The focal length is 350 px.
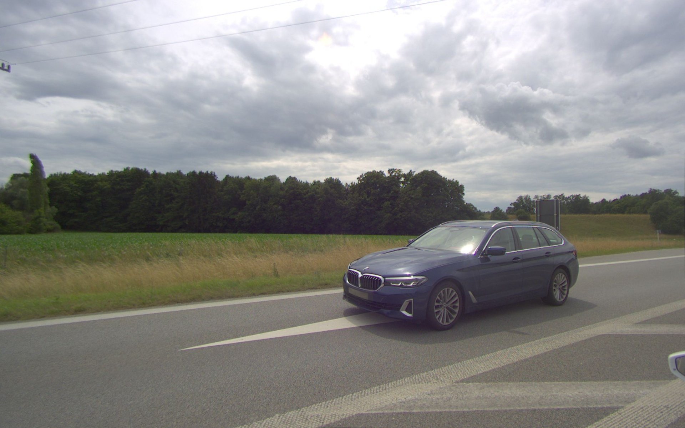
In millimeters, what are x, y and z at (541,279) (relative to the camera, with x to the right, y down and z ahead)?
(3469, 1062, 6195)

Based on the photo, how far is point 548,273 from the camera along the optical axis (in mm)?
6337

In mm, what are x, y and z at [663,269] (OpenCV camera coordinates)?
(9899, 1576, 10937)

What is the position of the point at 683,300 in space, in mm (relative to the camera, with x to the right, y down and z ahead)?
(6413, 1522, 6654)

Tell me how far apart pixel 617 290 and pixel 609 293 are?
0.55 m

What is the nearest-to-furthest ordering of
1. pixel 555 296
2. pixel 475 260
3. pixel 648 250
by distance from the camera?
pixel 475 260
pixel 555 296
pixel 648 250

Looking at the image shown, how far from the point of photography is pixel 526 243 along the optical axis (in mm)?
5939

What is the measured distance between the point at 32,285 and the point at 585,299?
11.6m

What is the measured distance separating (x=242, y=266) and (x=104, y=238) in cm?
3330

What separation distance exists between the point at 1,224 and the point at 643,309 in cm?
10786

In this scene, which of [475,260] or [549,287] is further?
[549,287]

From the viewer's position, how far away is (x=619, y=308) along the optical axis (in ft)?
19.2

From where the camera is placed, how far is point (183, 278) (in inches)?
387

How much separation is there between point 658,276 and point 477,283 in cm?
780

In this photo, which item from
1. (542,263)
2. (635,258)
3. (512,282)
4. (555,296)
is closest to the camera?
(512,282)

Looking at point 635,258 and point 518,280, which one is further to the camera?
point 635,258

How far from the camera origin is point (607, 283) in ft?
27.4

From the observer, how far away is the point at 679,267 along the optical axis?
11550 millimetres

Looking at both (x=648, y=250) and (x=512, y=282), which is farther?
(x=648, y=250)

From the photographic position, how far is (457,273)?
214 inches

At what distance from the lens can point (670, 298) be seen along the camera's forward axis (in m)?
6.78

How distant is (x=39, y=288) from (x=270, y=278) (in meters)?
6.08

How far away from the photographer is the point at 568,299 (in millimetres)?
6676
